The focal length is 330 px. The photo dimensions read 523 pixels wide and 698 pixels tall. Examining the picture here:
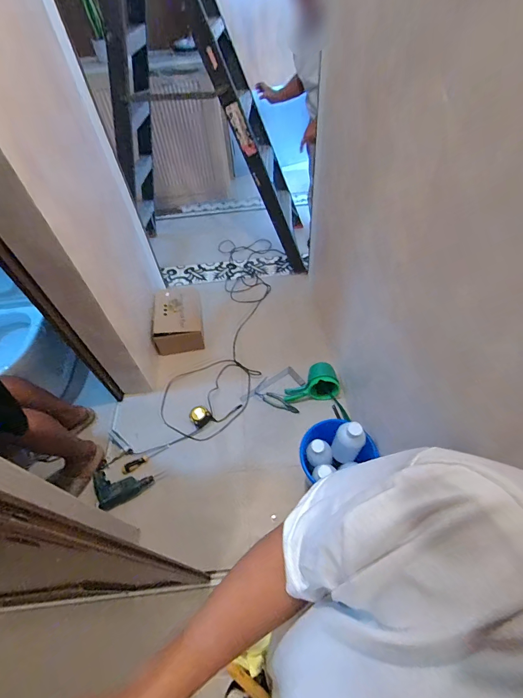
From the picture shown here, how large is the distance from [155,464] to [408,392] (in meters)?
1.05

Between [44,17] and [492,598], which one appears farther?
[44,17]

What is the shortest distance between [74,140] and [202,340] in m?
0.95

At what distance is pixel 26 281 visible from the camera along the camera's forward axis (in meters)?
1.05

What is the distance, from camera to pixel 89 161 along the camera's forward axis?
4.072 feet

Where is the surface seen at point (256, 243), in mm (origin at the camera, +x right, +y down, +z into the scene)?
(-38, -755, 2357)

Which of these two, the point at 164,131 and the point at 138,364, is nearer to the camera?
the point at 138,364

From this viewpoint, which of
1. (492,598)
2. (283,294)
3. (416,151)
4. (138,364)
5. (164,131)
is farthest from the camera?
(164,131)

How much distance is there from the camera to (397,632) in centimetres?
18.2

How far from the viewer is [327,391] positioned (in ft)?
4.87

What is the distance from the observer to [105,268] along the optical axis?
122.7 centimetres

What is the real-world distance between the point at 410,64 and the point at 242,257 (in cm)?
163.8

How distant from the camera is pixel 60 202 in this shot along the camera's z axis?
3.327 feet

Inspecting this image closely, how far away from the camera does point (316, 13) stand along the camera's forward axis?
129.6 cm

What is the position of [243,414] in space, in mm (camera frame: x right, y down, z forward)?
(-81, 301, 1502)

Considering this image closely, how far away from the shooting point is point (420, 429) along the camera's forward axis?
847mm

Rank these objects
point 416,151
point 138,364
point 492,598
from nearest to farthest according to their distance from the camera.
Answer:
point 492,598 → point 416,151 → point 138,364

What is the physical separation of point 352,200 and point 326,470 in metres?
0.87

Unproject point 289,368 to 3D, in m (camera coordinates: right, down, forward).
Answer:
(0.134, 0.095, 1.565)

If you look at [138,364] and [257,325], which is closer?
[138,364]

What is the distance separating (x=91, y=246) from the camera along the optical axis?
1130 mm

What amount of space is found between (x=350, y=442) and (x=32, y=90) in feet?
4.69

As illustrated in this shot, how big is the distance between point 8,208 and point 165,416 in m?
0.96
